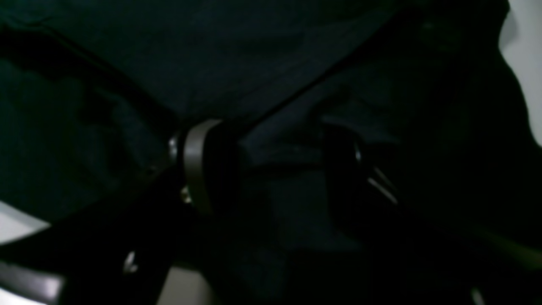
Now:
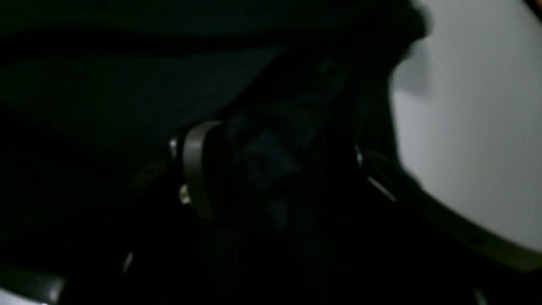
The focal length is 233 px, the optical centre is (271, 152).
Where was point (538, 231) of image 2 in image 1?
out of view
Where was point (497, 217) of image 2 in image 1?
out of view
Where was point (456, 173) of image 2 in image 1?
out of view
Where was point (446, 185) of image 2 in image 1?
out of view
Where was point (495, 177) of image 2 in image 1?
out of view
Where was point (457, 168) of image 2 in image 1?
out of view
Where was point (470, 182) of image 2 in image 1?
out of view
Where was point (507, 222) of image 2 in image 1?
out of view
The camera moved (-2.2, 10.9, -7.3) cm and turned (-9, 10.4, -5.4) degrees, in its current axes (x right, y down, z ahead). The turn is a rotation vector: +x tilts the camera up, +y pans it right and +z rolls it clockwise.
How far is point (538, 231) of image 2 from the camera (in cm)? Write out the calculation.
Match in image 1: out of view, so can't triangulate
Depth by eye ≈ 19.0 cm
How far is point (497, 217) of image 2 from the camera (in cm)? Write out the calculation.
Match in image 1: out of view, so can't triangulate
Depth by eye ≈ 18.7 cm
